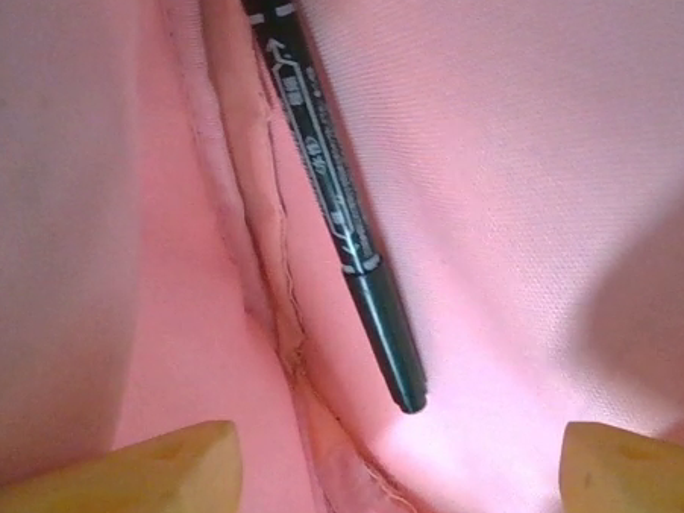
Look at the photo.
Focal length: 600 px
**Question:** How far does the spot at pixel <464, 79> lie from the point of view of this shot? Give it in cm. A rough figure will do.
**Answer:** 9

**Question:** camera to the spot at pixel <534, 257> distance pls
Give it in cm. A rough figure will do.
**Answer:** 9

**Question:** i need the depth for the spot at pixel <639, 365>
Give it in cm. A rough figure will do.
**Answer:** 9

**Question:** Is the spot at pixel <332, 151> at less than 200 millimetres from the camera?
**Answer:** yes

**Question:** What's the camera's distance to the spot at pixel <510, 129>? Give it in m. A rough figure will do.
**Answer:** 0.09

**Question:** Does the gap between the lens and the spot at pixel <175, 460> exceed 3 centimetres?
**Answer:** yes

